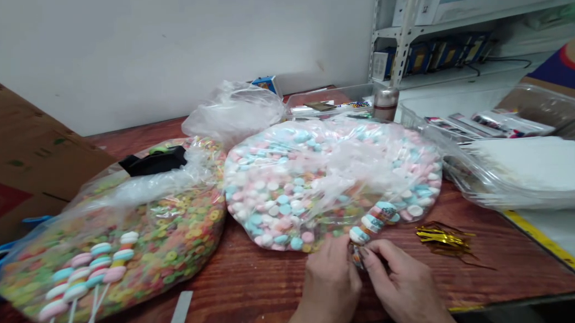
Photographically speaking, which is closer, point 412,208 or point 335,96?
point 412,208

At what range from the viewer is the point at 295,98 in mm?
899

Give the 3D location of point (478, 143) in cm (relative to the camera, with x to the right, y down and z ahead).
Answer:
(49.7, -6.3, 42.3)

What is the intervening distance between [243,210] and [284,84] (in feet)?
3.20

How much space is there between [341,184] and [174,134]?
1025 mm

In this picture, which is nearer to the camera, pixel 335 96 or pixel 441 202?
pixel 441 202

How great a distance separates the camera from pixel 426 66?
0.82 meters

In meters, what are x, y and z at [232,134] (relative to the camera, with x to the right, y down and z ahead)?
(-0.172, -0.116, 0.553)

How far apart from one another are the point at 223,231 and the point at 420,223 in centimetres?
42.9

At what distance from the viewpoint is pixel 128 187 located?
16.97 inches

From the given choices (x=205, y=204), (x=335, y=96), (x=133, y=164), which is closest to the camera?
(x=205, y=204)

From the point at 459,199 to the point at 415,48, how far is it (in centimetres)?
98.7

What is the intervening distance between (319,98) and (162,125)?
1011mm

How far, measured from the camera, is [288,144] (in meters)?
0.45

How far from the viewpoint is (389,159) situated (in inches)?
15.60

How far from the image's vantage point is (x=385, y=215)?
0.836 ft

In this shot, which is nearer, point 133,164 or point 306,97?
point 133,164

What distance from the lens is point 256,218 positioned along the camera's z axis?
0.39 meters

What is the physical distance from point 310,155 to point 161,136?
95.9cm

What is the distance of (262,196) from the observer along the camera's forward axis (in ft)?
1.36

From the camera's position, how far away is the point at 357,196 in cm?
38.7

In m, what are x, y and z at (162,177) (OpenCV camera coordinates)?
(-0.300, 0.050, 0.440)

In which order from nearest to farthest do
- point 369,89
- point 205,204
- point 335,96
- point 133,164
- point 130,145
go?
point 205,204 → point 133,164 → point 369,89 → point 335,96 → point 130,145
